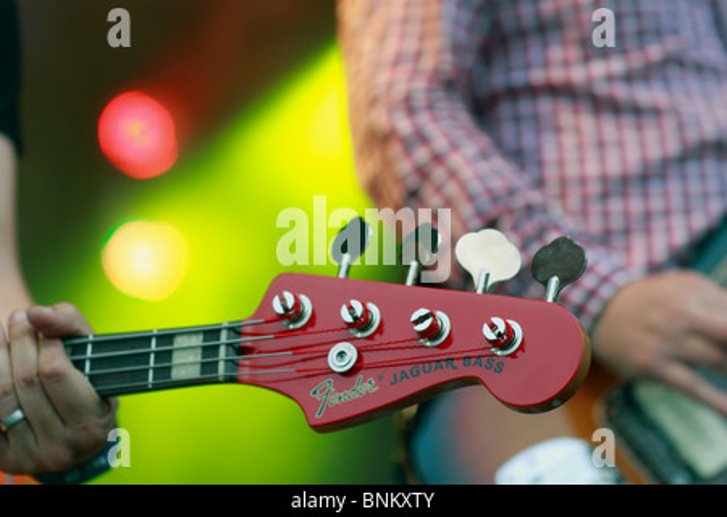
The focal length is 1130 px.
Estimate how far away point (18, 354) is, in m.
0.822
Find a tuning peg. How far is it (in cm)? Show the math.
Location: (558, 265)
Edges: (543, 286), (574, 243)
Span in the image = √((574 − 543)² + (286 − 243)²) = 53 px
True span ≈ 3.3 cm
Depth = focal length × true span ÷ span in the image = 1130 × 3.3 ÷ 53 = 70.4 cm
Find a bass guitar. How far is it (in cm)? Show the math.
Location: (361, 346)
Edges: (70, 356), (584, 332)
Span in the image = √((584 − 70)² + (356 − 332)²) = 515 px
True span ≈ 33.6 cm
Depth = focal length × true span ÷ span in the image = 1130 × 33.6 ÷ 515 = 73.7 cm
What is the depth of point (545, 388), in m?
0.665
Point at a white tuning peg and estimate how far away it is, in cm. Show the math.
Location: (488, 257)
Edges: (458, 243), (517, 272)
Span in the image = √((517 − 458)² + (272 − 243)²) = 66 px
True span ≈ 4.3 cm
Depth = focal length × true span ÷ span in the image = 1130 × 4.3 ÷ 66 = 73.6 cm
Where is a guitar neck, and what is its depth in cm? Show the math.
Location: (157, 359)
Edges: (73, 364), (236, 353)
Span in the image = √((236 − 73)² + (364 − 353)²) = 163 px
True span ≈ 11.6 cm
Depth = focal length × true span ÷ span in the image = 1130 × 11.6 ÷ 163 = 80.4 cm
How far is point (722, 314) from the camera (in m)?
0.940
